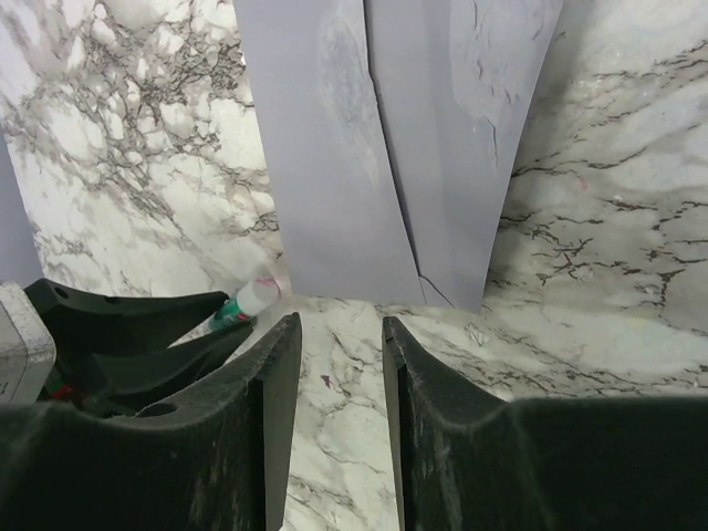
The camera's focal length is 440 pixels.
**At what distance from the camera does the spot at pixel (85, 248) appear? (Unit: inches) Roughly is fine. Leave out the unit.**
18

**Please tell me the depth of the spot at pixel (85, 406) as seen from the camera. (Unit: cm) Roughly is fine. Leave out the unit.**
20

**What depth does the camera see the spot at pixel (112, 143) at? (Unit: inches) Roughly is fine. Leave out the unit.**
14

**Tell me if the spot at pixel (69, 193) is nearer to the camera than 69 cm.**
Yes

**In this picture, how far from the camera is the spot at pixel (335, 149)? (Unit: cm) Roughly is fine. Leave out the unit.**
22

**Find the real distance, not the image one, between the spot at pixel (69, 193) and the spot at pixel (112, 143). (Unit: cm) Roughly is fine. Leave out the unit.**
13

